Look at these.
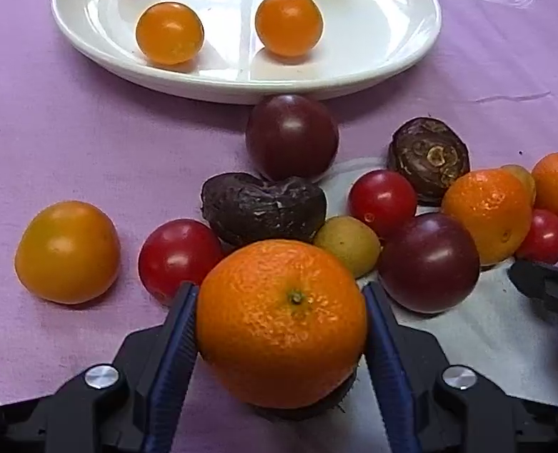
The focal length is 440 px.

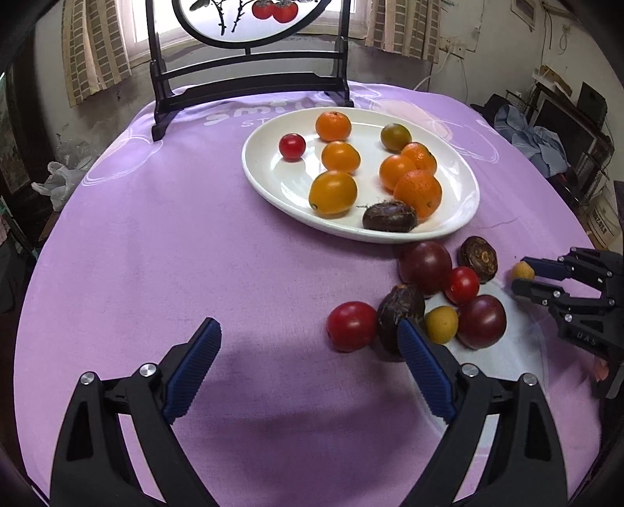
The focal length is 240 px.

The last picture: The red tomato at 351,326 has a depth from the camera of 0.128 m.
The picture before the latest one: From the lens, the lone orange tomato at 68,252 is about 0.138 m away.
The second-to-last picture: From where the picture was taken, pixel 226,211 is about 0.154 m away.
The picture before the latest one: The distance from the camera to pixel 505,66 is 0.288 m.
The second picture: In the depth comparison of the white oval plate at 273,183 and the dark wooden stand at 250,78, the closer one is the white oval plate.
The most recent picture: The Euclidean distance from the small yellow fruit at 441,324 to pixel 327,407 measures 0.088 m.
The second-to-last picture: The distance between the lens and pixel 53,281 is 0.138 m.
